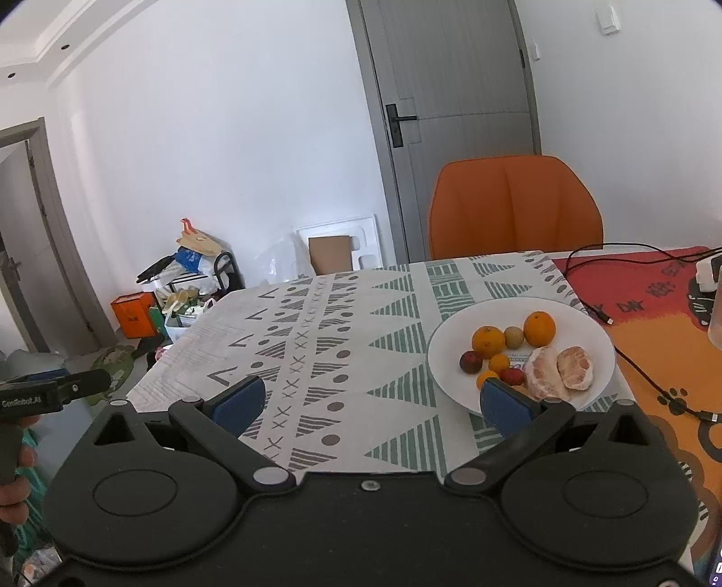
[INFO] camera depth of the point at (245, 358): 0.47 metres.
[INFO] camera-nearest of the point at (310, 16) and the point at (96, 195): The point at (310, 16).
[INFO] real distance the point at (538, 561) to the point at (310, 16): 2.03 metres.
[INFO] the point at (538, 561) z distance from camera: 0.03 metres.
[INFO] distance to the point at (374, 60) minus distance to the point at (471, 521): 1.37 metres.
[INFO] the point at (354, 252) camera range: 1.90 metres.
